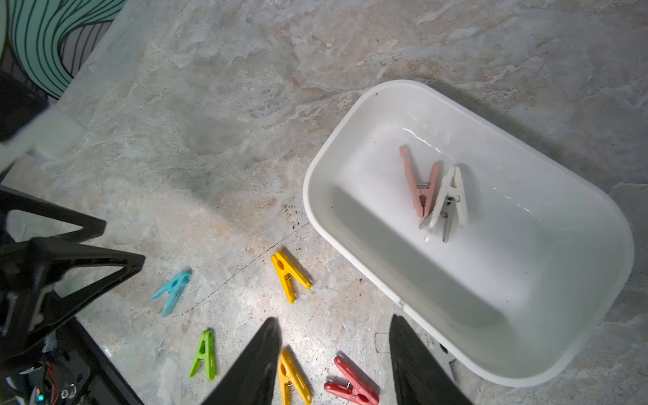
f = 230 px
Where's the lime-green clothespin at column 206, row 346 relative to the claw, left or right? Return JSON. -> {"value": "left"}
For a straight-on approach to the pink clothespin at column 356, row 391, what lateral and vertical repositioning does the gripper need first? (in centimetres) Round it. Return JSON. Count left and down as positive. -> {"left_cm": -3, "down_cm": 18}
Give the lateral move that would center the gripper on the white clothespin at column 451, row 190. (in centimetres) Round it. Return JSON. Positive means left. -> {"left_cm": -13}
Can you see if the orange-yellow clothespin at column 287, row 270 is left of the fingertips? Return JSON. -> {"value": true}
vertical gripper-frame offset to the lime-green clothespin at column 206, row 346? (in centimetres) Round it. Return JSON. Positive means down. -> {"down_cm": 17}
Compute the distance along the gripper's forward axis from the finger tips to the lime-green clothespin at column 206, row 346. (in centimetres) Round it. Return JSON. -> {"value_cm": 10}
